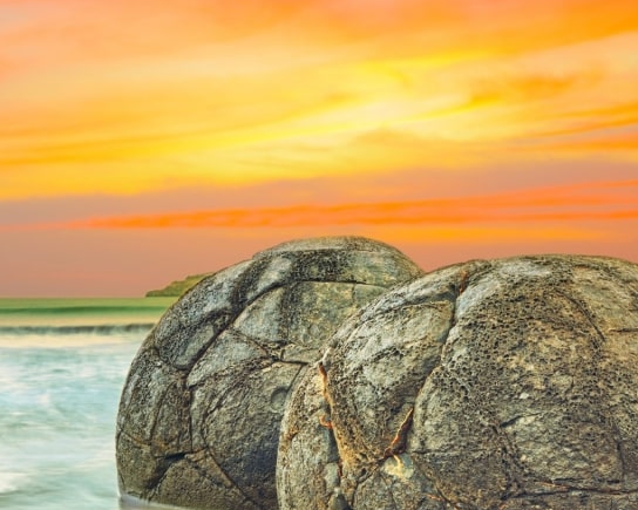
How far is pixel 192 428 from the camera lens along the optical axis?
7.74 metres

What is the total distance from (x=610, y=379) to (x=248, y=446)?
2943 mm

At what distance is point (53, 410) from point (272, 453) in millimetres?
9116

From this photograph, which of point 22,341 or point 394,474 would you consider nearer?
point 394,474

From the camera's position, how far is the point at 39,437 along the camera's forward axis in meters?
12.9

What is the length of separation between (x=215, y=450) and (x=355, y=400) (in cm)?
236

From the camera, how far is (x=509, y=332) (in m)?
5.41

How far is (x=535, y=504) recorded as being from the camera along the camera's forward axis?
16.9 ft

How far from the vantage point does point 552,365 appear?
531 centimetres

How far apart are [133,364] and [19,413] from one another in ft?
26.0

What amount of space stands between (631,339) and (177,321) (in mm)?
3600

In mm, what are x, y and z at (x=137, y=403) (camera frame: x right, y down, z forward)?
(-1286, 1059, 8066)

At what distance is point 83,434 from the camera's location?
13.2m

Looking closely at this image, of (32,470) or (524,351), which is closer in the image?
(524,351)

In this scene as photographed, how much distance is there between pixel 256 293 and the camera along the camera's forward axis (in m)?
8.03

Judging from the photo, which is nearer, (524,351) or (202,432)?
(524,351)

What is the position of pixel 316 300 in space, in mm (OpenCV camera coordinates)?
(-23, 315, 7882)

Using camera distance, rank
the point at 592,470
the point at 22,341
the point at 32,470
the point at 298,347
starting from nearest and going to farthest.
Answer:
the point at 592,470
the point at 298,347
the point at 32,470
the point at 22,341

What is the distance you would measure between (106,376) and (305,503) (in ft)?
53.9

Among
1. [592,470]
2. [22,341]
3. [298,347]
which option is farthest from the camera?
[22,341]

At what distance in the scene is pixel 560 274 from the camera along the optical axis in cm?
574

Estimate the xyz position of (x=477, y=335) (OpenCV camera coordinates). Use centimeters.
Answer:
(74, 38, 542)

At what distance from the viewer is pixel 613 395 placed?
529 cm
